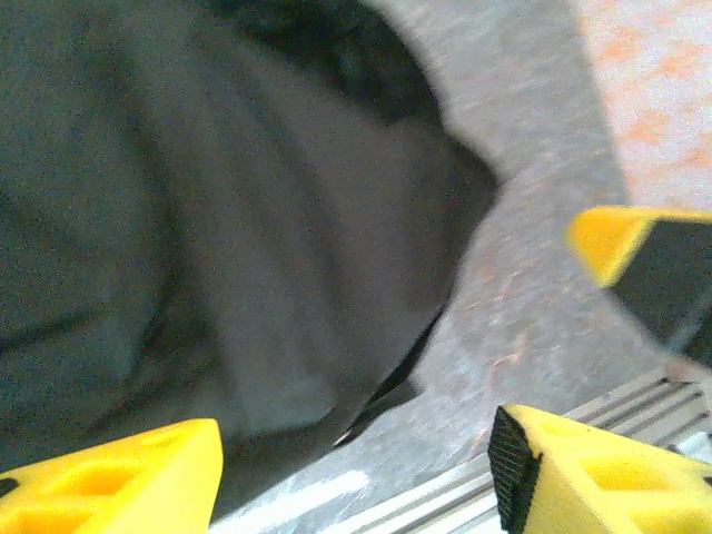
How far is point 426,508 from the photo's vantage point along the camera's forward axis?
0.376 m

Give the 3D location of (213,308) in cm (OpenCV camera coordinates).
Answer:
(-6.4, 1.9, 20.3)

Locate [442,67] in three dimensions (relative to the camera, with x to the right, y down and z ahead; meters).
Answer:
(0.106, -0.233, 0.506)

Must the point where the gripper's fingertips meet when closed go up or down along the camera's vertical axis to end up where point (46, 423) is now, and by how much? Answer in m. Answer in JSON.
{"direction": "down", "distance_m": 0.026}

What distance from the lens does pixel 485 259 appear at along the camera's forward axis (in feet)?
1.556

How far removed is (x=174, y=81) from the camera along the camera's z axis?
0.210m

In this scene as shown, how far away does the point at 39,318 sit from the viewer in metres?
0.173

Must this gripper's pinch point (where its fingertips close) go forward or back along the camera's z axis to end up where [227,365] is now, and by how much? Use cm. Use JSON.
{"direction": "forward", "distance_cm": 10.5}

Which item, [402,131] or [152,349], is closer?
[152,349]

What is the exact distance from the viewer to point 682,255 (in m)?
0.168

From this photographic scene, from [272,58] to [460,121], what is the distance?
0.313 meters

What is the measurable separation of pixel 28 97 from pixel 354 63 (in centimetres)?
23.7

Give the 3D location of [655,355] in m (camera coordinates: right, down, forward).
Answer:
(0.424, 0.121, 0.601)

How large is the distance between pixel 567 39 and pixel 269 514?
0.744 metres

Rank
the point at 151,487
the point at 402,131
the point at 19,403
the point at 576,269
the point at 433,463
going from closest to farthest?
the point at 151,487 → the point at 19,403 → the point at 402,131 → the point at 433,463 → the point at 576,269

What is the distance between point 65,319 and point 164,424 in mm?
59

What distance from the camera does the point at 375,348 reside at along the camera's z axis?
23.9cm

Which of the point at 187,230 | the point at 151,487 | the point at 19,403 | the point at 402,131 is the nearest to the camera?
the point at 151,487

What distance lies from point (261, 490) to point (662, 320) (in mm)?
189

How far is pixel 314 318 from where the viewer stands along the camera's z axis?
9.00 inches

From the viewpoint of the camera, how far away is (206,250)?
207mm

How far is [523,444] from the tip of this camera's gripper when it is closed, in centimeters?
3.4

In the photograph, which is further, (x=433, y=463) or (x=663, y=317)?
(x=433, y=463)

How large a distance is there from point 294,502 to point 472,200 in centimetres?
25.3

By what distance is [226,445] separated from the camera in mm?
199

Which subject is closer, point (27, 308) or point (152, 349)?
point (27, 308)

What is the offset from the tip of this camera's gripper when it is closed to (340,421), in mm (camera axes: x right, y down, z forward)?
(-6, 43, 127)
